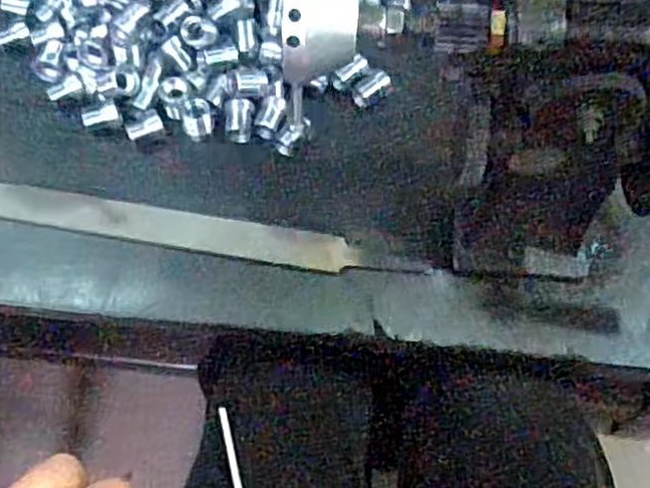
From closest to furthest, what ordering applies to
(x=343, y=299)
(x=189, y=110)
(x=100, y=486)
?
(x=100, y=486) → (x=343, y=299) → (x=189, y=110)

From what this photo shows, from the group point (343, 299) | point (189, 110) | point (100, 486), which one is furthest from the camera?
point (189, 110)

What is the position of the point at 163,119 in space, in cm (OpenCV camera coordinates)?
(-10.6, -8.1, 45.8)

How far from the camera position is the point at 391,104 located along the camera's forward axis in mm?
470

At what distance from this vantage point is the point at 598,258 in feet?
1.390

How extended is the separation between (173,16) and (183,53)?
0.081 feet

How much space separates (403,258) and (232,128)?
14.2 centimetres

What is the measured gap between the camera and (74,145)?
1.482 feet

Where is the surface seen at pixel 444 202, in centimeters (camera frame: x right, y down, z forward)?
(7.5, -2.6, 43.6)

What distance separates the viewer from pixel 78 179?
1.471 ft

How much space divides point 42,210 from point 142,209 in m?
0.063

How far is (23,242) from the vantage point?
42.7 centimetres

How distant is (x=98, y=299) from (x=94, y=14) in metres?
0.202

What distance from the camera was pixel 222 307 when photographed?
0.421m

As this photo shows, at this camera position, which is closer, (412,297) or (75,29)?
(412,297)

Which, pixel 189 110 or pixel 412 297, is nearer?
pixel 412 297

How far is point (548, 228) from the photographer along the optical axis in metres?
0.428

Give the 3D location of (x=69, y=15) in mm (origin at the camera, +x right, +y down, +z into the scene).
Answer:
(-179, -160, 490)

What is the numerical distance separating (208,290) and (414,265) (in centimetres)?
12.7

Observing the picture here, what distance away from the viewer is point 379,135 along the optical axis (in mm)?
466

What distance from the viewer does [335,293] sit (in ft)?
1.372

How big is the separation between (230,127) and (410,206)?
0.129 metres

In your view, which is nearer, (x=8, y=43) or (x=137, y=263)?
(x=137, y=263)
